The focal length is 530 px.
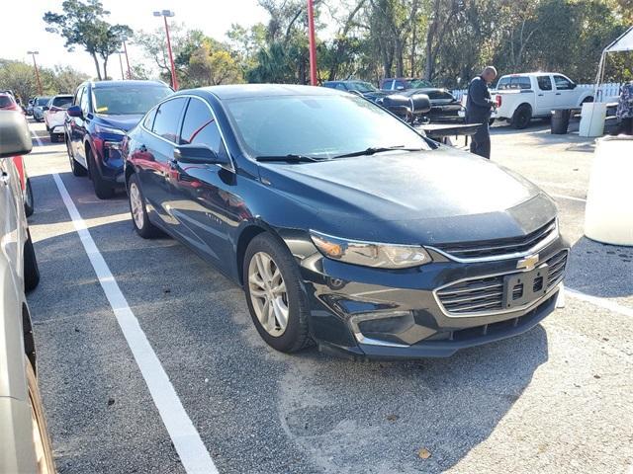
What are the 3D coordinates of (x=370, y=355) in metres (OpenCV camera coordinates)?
(0.28, 0.61, 2.75)

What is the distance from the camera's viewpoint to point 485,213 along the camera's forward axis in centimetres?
286

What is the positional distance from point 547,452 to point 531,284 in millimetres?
861

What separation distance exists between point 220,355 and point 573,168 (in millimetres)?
8242

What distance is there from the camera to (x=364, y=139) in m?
4.02

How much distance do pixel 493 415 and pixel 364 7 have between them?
35.1 metres

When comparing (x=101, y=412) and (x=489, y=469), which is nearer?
(x=489, y=469)

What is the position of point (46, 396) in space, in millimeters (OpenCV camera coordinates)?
(-1512, 896, 2982)

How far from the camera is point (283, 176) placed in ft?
10.7

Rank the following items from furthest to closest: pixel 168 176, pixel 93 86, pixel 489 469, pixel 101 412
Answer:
pixel 93 86 → pixel 168 176 → pixel 101 412 → pixel 489 469

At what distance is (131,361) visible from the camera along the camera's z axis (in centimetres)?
335

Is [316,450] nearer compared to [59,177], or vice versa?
[316,450]

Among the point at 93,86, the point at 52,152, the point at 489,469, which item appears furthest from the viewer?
the point at 52,152

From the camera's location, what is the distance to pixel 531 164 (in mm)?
10109

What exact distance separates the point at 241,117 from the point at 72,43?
207 feet

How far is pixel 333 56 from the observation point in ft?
119

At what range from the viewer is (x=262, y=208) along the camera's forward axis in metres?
3.20

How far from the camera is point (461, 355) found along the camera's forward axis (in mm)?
3268

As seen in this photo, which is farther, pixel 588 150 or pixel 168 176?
pixel 588 150

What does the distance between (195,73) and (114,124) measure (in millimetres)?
44754

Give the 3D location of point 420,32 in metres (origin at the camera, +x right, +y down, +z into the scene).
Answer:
(6.64, -13.06, 33.81)

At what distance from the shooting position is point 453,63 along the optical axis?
30297 mm

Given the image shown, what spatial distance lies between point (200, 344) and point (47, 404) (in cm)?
97
